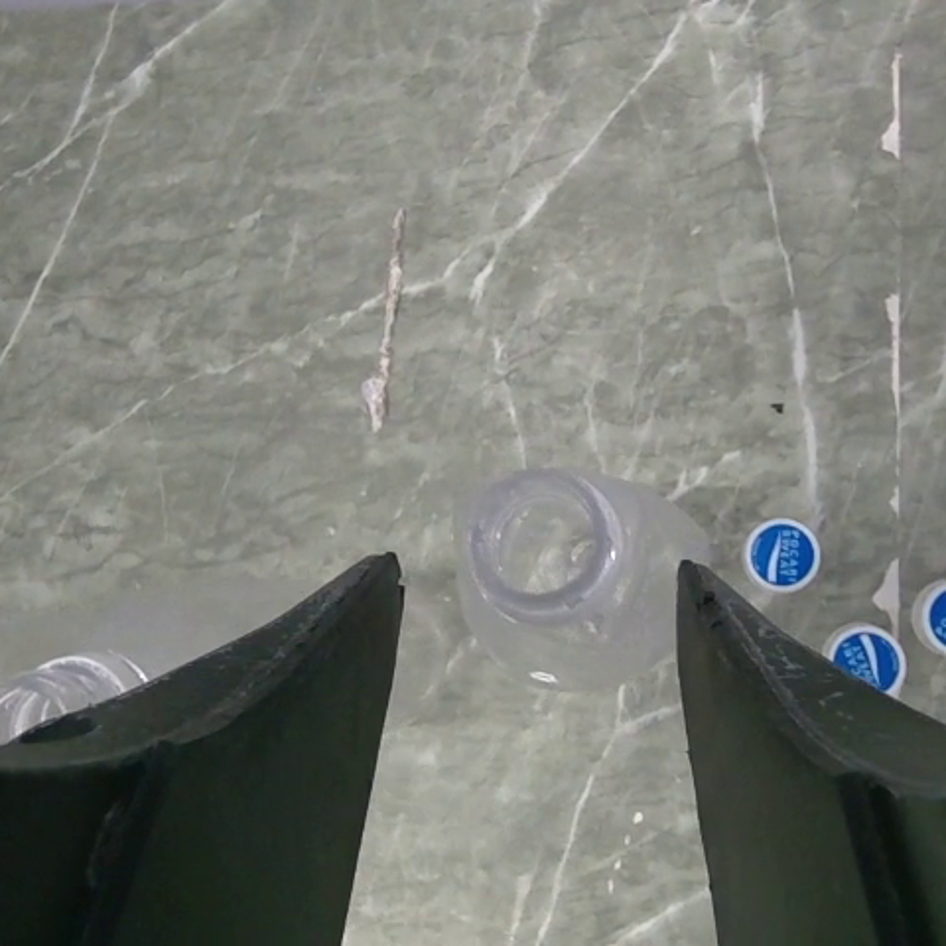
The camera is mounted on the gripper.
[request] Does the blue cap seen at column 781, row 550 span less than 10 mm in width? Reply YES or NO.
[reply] NO
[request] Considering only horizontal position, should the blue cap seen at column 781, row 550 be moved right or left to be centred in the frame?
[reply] left
